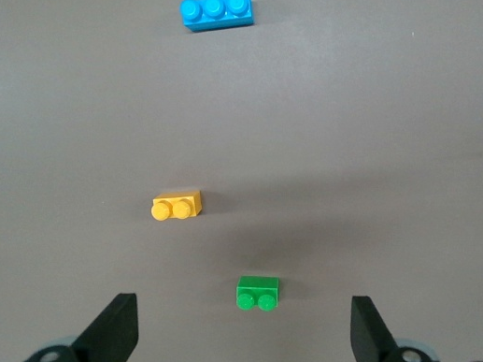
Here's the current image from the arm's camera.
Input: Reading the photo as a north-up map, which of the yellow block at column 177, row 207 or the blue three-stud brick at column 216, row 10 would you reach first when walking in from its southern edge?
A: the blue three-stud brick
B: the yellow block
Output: B
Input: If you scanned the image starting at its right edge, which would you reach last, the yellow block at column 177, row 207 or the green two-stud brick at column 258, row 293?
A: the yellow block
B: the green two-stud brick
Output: A
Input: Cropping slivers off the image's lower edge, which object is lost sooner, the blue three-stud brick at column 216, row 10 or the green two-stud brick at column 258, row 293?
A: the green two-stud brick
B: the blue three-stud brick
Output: A
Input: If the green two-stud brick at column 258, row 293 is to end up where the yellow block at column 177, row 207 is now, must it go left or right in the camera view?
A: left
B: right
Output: A
